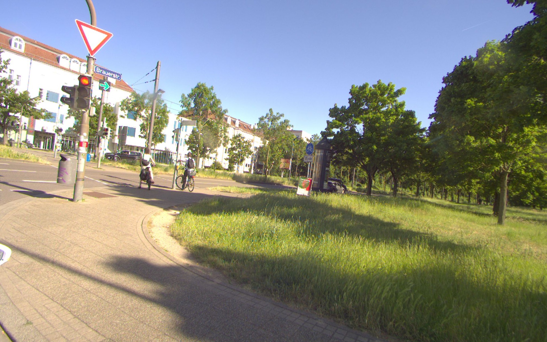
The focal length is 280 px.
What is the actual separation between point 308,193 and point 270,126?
1980cm

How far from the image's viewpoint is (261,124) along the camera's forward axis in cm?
3405

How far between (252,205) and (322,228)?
3.07 m

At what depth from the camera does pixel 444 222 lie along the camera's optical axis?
12.9m

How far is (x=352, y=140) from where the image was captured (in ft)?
80.2

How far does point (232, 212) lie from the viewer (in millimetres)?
7974

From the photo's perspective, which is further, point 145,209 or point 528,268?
point 145,209

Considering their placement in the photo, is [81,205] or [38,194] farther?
[38,194]

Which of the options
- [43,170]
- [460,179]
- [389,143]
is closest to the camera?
[43,170]

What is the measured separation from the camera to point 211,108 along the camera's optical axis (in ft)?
84.3

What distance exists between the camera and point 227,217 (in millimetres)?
7032

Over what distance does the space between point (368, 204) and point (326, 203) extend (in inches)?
89.5

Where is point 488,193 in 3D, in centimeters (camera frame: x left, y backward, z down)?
(-1825, -2402, 118)

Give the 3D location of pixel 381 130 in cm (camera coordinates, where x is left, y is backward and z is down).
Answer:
(-953, -2520, -415)

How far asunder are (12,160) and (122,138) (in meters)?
31.7

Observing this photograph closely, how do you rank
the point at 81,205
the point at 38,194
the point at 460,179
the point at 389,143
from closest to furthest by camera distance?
the point at 81,205 → the point at 38,194 → the point at 460,179 → the point at 389,143

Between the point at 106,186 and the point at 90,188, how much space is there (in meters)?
1.28

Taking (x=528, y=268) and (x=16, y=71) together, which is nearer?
(x=528, y=268)

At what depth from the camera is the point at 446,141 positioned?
50.2 ft

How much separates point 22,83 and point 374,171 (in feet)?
177

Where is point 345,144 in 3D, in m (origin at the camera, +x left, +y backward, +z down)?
(-6.72, -26.75, -3.12)

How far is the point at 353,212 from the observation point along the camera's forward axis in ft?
35.8

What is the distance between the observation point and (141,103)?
1176 inches
